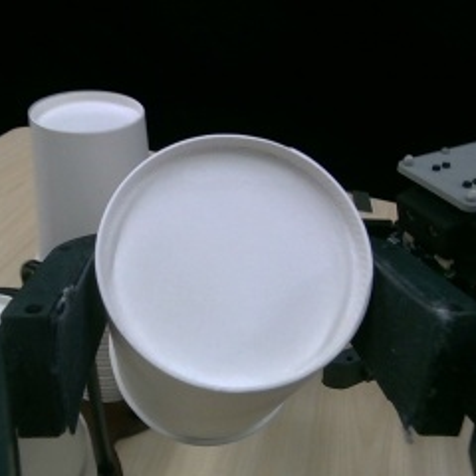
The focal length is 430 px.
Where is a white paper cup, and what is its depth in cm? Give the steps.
Pixel: (233, 254)
Endpoints: (122, 182), (316, 376)
Size in the image = √((316 − 122)² + (376 − 182)²) = 274 px
True size ≈ 5.3 cm
Depth = focal length × true size ÷ size in the image = 430 × 5.3 ÷ 274 = 8.3 cm
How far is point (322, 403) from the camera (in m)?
0.309
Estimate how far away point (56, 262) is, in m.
0.089
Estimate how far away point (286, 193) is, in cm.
9.3
